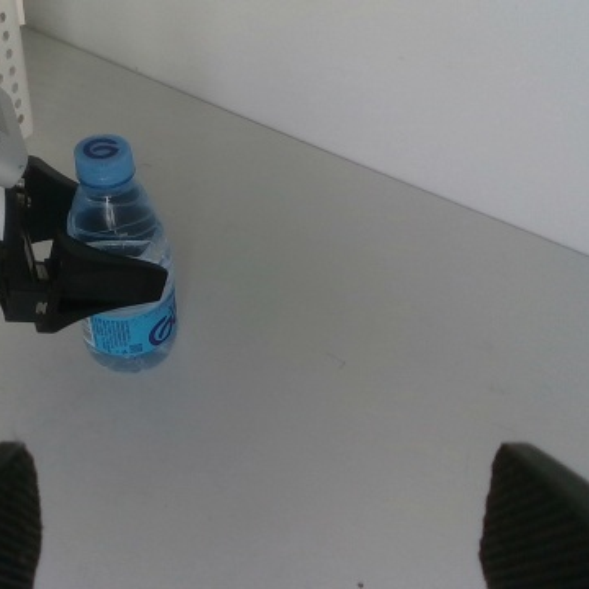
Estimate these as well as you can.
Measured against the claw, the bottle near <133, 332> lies left.
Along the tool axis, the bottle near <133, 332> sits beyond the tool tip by 34.7 cm.
